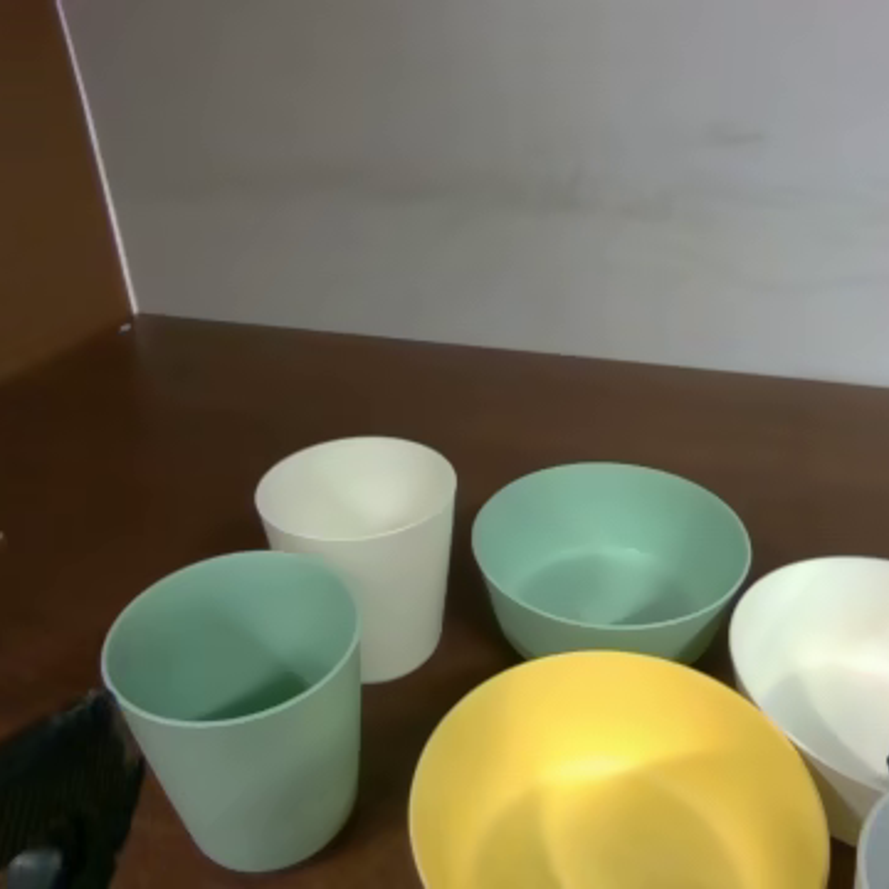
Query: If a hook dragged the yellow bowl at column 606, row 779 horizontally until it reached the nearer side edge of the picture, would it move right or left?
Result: right
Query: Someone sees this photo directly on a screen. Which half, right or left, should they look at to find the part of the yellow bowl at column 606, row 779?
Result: right
